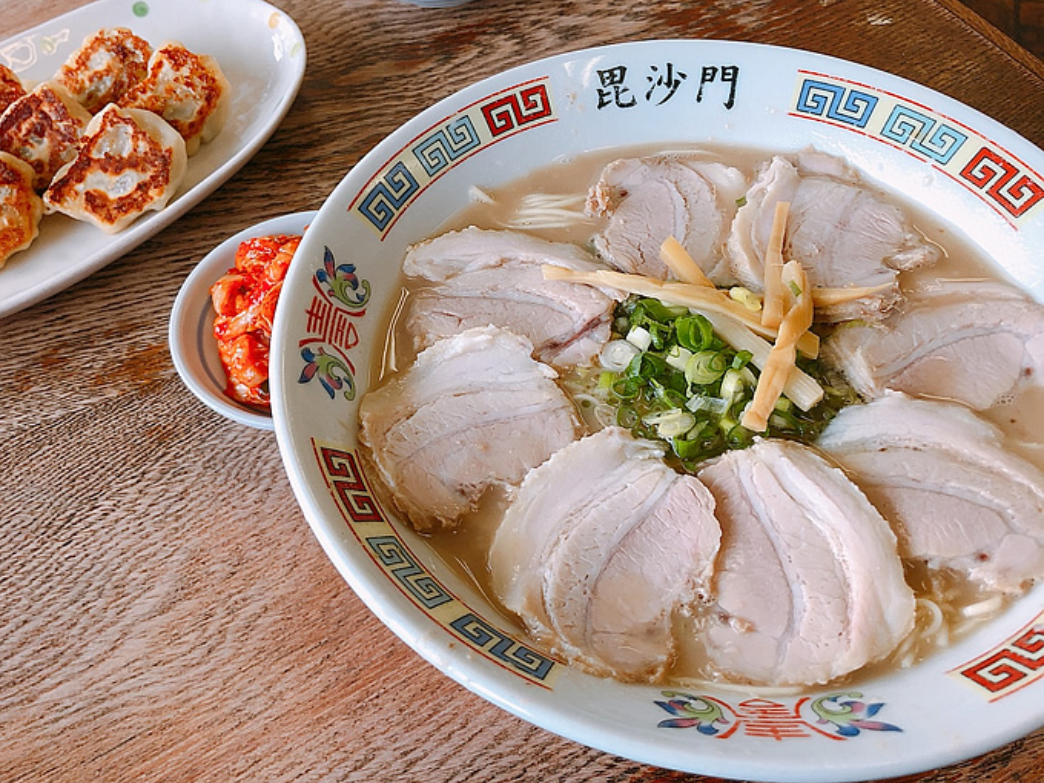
how about the pork slice at (605, 553), is it farther than 50 cm from the camera
(Y/N)
N

distance from camera to the browned dumpling crust at (120, 169) in centimeters? Just the number.
43.1

How distant is the pork slice at (605, 553) from the browned dumpling crust at (120, 169) in centimeters? Just the number.
23.3

Q: distance between the spot at pixel (895, 621) and the spot at pixel (62, 206) in centimeters? Just the number.
31.4

What's the depth of the spot at pixel (895, 621) in this frame in centimeters? Just the number.
30.0

